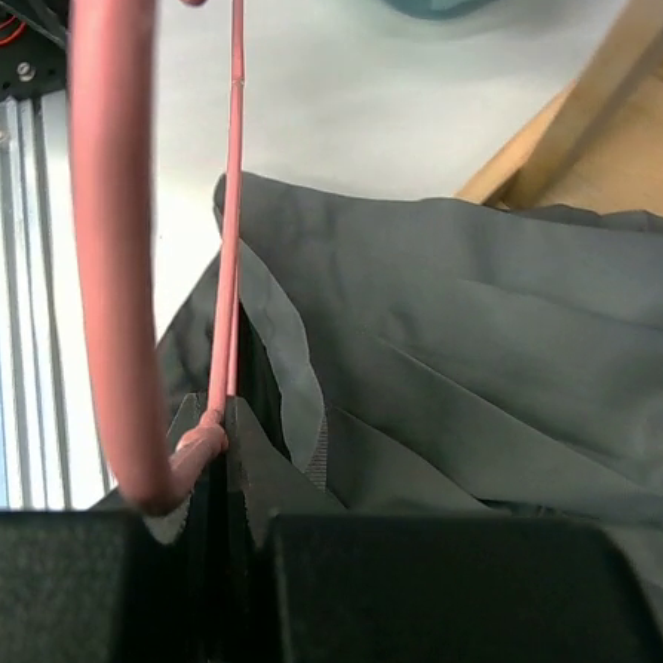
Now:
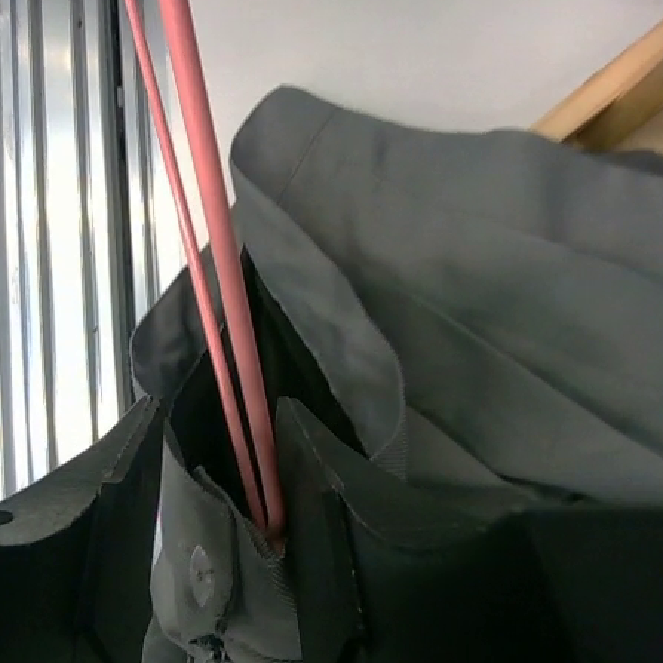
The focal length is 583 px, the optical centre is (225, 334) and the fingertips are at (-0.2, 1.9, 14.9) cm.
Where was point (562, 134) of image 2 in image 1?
[481, 198]
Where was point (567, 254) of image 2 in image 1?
[498, 293]
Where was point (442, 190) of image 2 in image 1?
[387, 248]
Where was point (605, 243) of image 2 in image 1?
[530, 283]
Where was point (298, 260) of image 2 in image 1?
[272, 305]
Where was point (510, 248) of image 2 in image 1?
[449, 292]
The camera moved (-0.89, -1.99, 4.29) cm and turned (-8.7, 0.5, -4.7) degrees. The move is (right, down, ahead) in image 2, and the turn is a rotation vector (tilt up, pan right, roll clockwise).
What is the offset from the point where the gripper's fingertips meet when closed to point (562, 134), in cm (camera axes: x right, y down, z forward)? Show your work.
Same point in image 1: (481, 198)
Lens distortion: small
With the camera's turn undone = (481, 198) rotated by (8.7, -0.5, 4.7) degrees = (501, 124)
Shift in x = 501 − 562 = -61 px
Pixels from centre = 501 − 225 = 276 px
Depth = (focal length × move right − pixels from centre × move ahead) ÷ shift = (583 × (-0.89) − 276 × 4.29) ÷ (-61) = (-518.87 − 1184.04) ÷ (-61) = -1702.91 ÷ (-61) = 27.9 cm
Right of the camera ≈ 16.4 cm
Down from the camera ≈ -9.7 cm
Offset = (right, down, depth) − fingertips = (16.4, -9.7, 27.9) − (-0.2, 1.9, 14.9) = (16.6, -11.6, 13.0) cm
Would the fingertips close on that exact spot? no
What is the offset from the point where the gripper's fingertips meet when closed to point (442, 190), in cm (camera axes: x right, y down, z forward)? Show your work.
Same point in image 1: (387, 248)
Lens distortion: small
With the camera's turn undone = (387, 248) rotated by (8.7, -0.5, 4.7) degrees = (397, 169)
Shift in x = 397 − 442 = -45 px
Pixels from centre = 397 − 225 = 172 px
Depth = (focal length × move right − pixels from centre × move ahead) ÷ shift = (583 × (-0.89) − 172 × 4.29) ÷ (-45) = (-518.87 − 737.88) ÷ (-45) = -1256.75 ÷ (-45) = 27.9 cm
Right of the camera = (x − centre x) × depth ÷ focal length = (442 − 225) × 27.9 ÷ 583 = 10.4 cm
Down from the camera = (y − centre y) × depth ÷ focal length = (190 − 334) × 27.9 ÷ 583 = -6.9 cm
Offset = (right, down, depth) − fingertips = (10.4, -6.9, 27.9) − (-0.2, 1.9, 14.9) = (10.6, -8.8, 13.0) cm
Would the fingertips close on that exact spot? no
